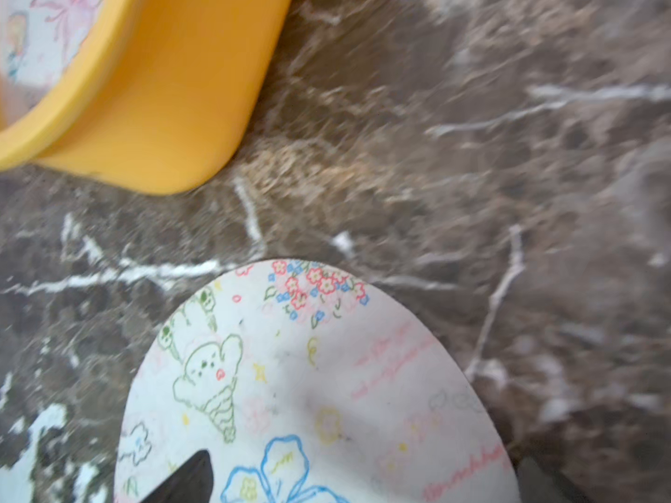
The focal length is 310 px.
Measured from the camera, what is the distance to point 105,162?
0.379ft

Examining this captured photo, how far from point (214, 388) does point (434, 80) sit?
15.3 cm

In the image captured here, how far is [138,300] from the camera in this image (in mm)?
170

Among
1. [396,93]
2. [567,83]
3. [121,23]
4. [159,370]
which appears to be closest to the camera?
[121,23]

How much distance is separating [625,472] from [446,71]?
0.456ft

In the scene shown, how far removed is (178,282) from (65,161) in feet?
0.219

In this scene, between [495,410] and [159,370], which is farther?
[159,370]

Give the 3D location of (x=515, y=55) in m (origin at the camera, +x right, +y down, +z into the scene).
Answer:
(0.068, -0.069, 0.114)

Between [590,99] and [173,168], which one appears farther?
[173,168]

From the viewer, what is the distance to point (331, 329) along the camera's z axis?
12.5 centimetres

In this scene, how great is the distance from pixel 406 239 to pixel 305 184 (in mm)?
51

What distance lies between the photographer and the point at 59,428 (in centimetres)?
17.7

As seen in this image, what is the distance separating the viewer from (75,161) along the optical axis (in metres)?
0.111

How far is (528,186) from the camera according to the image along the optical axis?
0.105 meters

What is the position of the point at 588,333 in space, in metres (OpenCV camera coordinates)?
(0.080, 0.024, 0.092)

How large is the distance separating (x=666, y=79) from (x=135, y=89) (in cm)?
16.7

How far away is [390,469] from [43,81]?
267 millimetres

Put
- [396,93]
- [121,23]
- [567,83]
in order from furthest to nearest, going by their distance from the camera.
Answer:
[396,93] → [567,83] → [121,23]

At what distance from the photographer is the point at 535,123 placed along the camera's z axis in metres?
0.107

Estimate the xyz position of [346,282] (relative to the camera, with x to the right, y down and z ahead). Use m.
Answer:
(0.005, 0.012, 0.126)

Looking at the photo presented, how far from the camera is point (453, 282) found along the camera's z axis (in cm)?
11.0

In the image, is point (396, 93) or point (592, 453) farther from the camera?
point (396, 93)

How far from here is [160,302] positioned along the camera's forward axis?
16.3 cm
